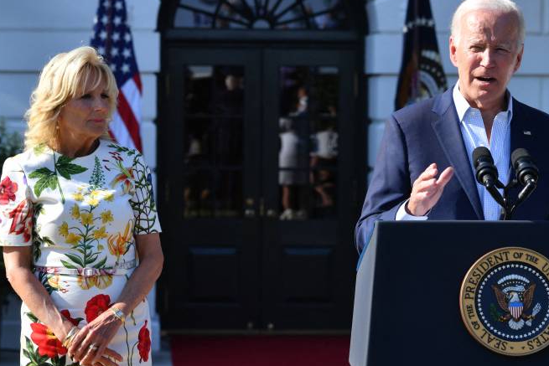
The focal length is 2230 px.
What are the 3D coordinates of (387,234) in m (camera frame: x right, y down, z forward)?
(0.24, 0.11, 4.74)

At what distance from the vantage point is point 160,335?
16689 millimetres

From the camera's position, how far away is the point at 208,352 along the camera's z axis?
1599cm

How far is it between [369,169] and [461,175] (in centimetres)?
1133

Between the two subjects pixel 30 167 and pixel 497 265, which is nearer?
pixel 497 265

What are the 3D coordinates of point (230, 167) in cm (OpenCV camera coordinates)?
(-34, -12, 1706)

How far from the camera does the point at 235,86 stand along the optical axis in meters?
17.0

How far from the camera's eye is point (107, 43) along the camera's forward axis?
14.6 metres

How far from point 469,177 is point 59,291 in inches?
63.2

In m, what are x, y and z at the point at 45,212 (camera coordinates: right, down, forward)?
(-0.69, 0.09, 6.70)

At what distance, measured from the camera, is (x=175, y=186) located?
55.7ft

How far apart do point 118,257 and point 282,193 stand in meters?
10.3

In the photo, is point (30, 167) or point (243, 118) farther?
point (243, 118)

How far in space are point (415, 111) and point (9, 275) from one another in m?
1.54

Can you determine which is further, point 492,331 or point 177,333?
point 177,333

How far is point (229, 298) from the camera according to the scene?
17.1 metres

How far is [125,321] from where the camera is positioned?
6.75 meters

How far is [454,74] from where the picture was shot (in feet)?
52.9

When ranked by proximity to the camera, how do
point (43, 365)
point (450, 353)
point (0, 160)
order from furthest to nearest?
point (0, 160)
point (43, 365)
point (450, 353)

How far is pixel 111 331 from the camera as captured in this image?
6.64 m

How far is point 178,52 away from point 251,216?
1375 mm

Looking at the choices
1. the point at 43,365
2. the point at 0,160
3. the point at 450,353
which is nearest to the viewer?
the point at 450,353

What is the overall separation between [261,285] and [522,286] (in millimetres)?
12417
